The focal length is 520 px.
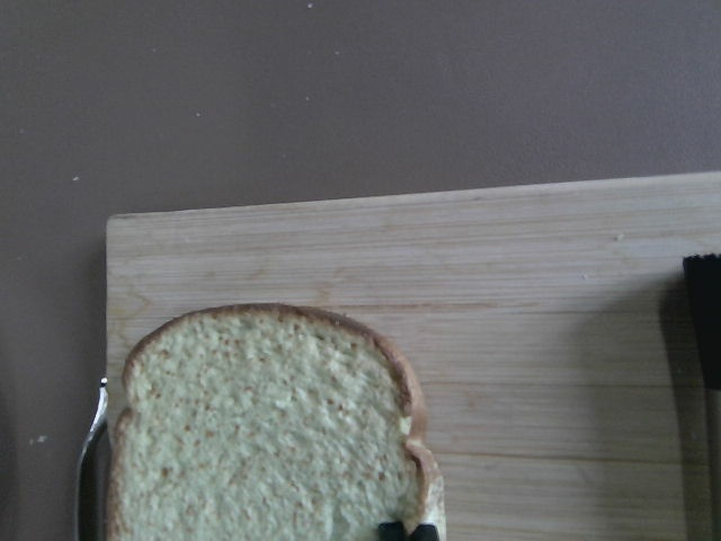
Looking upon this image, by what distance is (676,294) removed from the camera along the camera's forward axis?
0.522 feet

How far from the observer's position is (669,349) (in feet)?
0.521

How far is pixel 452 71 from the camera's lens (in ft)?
0.643

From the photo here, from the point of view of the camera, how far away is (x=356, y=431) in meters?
0.154

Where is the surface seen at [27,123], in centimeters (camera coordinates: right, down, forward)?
(-15.5, -6.8, 24.1)

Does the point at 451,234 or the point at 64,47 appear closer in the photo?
the point at 451,234

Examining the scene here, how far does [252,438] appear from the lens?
0.526 feet

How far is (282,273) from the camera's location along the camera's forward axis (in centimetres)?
18.8

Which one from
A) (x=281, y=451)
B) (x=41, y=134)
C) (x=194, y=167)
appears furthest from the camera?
(x=41, y=134)

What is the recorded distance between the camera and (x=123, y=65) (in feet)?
0.757

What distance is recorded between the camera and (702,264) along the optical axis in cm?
14.3

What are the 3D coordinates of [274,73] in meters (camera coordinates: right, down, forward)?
(-0.036, -0.080, 0.213)

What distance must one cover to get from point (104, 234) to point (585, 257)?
0.193 metres

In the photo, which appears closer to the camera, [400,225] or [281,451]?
[281,451]

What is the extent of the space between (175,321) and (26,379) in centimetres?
10.9

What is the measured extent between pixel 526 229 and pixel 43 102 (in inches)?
8.74

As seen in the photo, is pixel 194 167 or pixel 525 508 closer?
pixel 525 508

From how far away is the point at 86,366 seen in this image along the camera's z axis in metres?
0.223

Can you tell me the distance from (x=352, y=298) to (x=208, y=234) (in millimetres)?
61

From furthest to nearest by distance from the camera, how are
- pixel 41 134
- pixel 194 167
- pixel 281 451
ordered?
pixel 41 134
pixel 194 167
pixel 281 451

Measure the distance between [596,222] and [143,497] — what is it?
0.168m

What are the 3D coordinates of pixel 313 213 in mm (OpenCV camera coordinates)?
(-17, -20, 187)

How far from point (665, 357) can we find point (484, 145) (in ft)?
0.302
